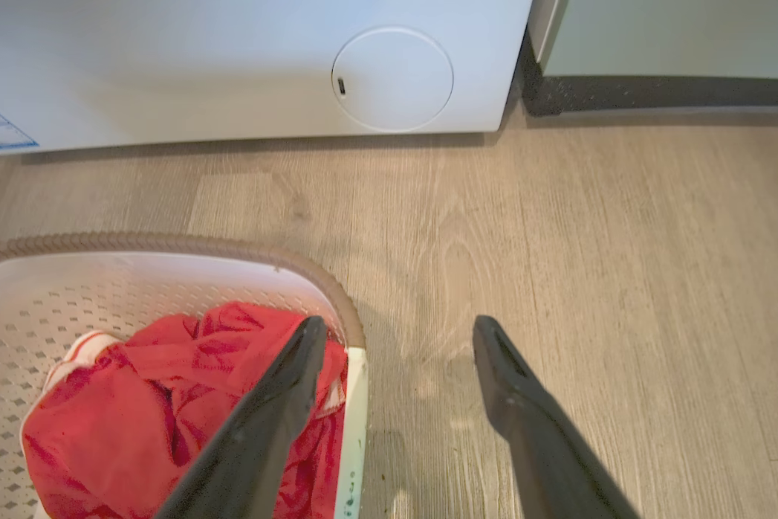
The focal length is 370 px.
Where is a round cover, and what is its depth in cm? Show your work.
Pixel: (391, 79)
Endpoints: (332, 78), (452, 78)
Size in the image = 452 - 332 = 120 px
True size: about 11.0 cm
Distance from the camera = focal length * true size / size in the image = 370 * 11.0 / 120 = 33.9 cm
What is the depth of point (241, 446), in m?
0.072
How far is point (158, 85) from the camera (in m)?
0.340
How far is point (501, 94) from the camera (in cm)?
35.2
